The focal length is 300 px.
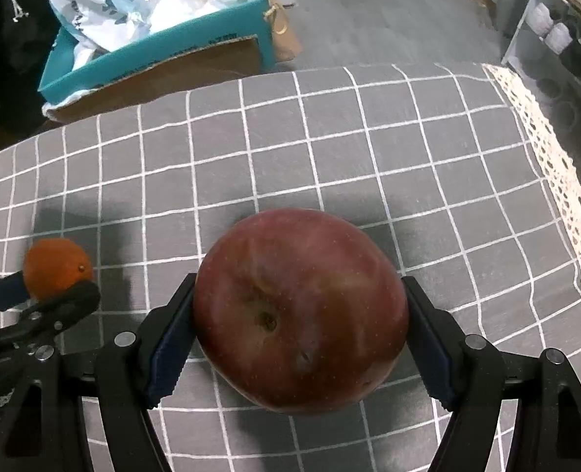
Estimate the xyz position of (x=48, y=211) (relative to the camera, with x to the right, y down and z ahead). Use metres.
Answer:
(-0.205, -0.013, 0.196)

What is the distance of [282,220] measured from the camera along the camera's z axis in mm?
92

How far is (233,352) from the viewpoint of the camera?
87 millimetres

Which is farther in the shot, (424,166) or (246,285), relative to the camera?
(424,166)

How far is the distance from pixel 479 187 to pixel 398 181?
0.059 meters

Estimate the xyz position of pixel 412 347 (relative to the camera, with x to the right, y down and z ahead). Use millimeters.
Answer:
(41, 39, 93)

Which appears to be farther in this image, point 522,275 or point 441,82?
point 441,82

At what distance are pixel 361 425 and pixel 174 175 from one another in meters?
0.198

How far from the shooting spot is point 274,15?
0.320 meters

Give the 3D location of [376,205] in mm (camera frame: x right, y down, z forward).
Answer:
(54, -19, 185)

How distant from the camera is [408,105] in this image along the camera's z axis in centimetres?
18.6

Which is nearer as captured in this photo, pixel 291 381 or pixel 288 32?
pixel 291 381

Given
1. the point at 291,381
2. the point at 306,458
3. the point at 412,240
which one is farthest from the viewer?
the point at 412,240

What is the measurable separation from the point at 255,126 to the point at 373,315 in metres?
0.158

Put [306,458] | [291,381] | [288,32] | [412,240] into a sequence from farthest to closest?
[288,32] > [412,240] > [306,458] > [291,381]

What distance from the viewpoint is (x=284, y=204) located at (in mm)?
190

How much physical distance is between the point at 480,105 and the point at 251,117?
171 millimetres

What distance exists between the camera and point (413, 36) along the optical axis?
762 mm

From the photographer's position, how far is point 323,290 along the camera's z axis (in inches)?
3.08

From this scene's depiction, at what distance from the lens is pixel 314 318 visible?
7.7 cm

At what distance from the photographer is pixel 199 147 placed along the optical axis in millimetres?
197

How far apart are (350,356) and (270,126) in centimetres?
16.2

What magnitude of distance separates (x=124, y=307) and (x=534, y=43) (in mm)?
1137
